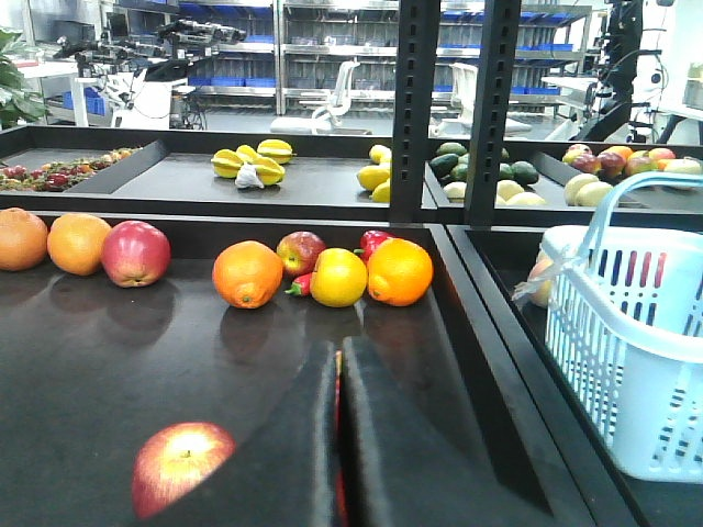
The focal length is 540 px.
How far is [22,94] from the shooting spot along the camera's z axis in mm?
2340

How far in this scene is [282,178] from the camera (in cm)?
134.1

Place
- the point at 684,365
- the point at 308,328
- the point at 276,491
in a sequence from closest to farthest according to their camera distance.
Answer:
the point at 276,491
the point at 684,365
the point at 308,328

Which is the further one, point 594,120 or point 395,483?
point 594,120

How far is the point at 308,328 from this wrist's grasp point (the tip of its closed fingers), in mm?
589

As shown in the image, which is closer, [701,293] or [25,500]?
[25,500]

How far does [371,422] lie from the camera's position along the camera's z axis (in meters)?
0.084

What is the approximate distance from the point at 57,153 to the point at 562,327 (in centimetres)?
152.6

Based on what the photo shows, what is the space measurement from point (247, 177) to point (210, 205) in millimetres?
320

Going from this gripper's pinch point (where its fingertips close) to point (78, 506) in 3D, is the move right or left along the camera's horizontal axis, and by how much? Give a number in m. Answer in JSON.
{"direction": "left", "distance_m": 0.203}

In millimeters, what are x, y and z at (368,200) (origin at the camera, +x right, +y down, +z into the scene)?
(70, -94, 1241)

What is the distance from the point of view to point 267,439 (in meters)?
0.078

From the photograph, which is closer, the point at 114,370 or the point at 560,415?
the point at 560,415

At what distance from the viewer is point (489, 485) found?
0.067 m

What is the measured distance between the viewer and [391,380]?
9.7cm

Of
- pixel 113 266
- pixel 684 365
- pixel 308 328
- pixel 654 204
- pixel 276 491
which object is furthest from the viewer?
pixel 654 204

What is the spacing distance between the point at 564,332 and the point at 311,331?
0.300 m

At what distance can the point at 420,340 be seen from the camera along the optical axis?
68.1cm

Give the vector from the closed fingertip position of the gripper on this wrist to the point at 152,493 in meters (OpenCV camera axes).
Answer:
(-0.127, 0.142, 0.254)

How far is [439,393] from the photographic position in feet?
1.906

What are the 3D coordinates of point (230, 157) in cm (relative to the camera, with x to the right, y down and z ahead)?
(-27.9, -21.7, 140.4)

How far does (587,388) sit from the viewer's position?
51.9cm

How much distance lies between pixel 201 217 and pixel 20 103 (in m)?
1.919

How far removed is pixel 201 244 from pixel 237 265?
21.1cm

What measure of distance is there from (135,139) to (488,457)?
1.473 meters

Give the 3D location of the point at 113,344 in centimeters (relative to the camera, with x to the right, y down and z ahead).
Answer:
(-27.0, 12.4, 65.7)

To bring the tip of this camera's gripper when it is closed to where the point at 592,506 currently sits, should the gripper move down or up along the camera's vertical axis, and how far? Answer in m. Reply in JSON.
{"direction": "down", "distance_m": 0.145}
